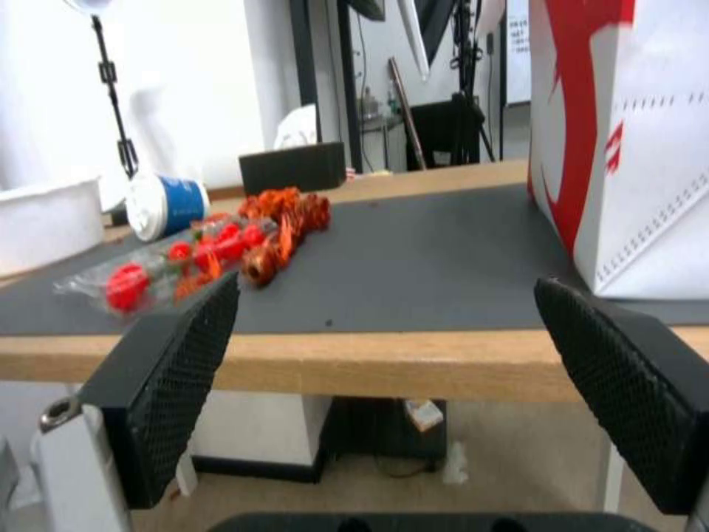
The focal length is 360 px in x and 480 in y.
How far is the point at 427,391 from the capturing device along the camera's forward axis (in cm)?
23.6

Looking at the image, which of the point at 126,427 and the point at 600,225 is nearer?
the point at 126,427

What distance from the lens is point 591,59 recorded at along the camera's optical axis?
0.246 m

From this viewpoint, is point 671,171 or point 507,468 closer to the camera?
point 671,171

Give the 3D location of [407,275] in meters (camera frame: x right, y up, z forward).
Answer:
(0.048, -0.007, 0.346)

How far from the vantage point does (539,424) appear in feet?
4.231

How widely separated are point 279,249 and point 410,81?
2.587 meters

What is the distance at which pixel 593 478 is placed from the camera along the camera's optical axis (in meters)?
1.091

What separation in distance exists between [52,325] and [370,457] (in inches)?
42.19

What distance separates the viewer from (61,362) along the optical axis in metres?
0.314

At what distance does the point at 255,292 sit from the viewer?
0.363 m

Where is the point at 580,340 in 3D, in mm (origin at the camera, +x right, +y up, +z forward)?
(59, -15, 94)

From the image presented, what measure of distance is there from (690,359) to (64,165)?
147.7 cm

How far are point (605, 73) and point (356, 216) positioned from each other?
37.1 centimetres

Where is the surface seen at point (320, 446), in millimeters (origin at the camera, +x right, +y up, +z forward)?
(-132, -488, 1272)

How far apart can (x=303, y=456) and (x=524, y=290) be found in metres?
1.104

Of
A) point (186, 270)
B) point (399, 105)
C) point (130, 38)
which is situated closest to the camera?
point (186, 270)

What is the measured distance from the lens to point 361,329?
0.902 feet

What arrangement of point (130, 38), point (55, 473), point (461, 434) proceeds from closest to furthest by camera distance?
point (55, 473) → point (130, 38) → point (461, 434)

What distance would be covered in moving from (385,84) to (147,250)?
251.4 cm

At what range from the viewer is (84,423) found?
0.066 metres

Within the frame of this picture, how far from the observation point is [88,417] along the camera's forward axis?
0.067m

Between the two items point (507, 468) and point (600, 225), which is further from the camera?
point (507, 468)
